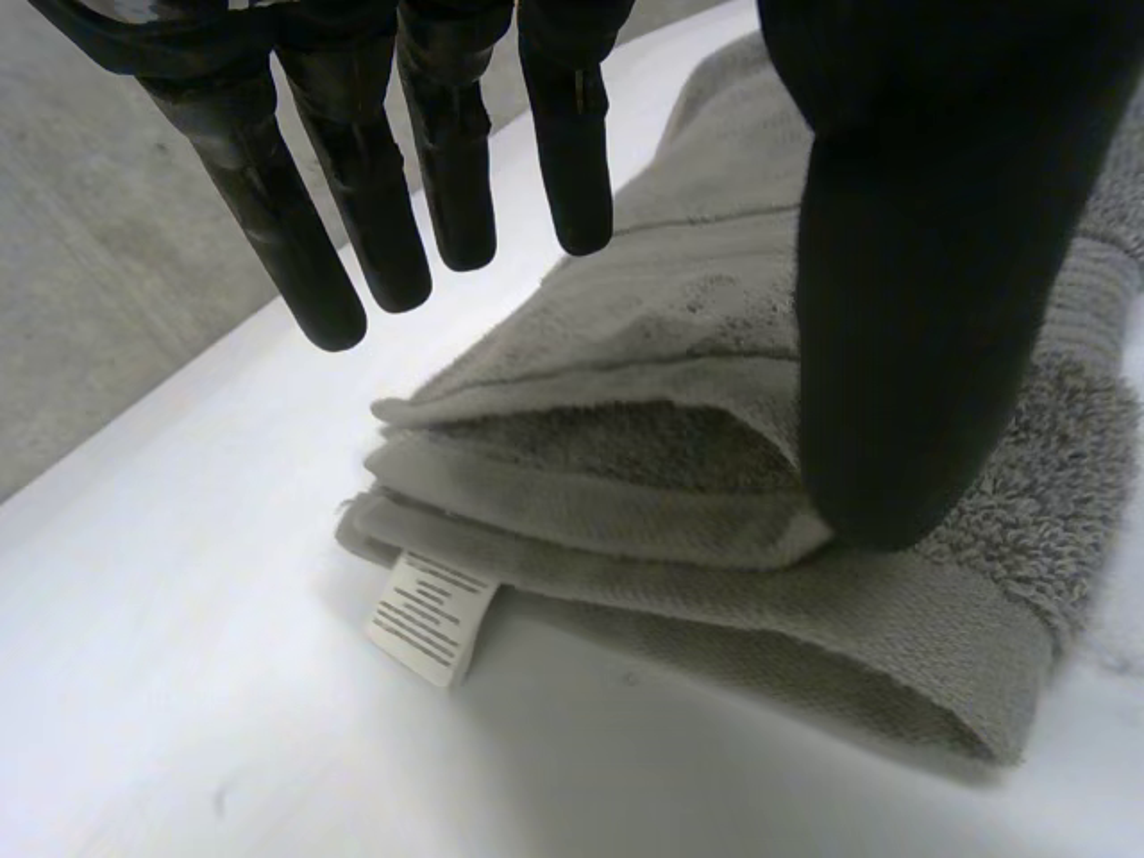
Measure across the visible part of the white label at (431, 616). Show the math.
Physical span ≈ 2.7 cm
Edge pixels: (408, 666), (453, 569)
Apparent span = √((453 − 408)² + (666 − 569)²) = 107 px
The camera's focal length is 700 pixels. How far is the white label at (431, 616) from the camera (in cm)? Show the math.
Depth = focal length × physical span / apparent span = 700 × 2.7 / 107 = 17.7 cm
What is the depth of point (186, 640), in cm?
24.0
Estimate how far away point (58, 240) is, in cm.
55.4
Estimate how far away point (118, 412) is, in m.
0.595
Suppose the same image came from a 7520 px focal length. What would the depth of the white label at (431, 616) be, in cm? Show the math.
Depth = focal length × physical span / apparent span = 7520 × 2.7 / 107 = 189.8 cm
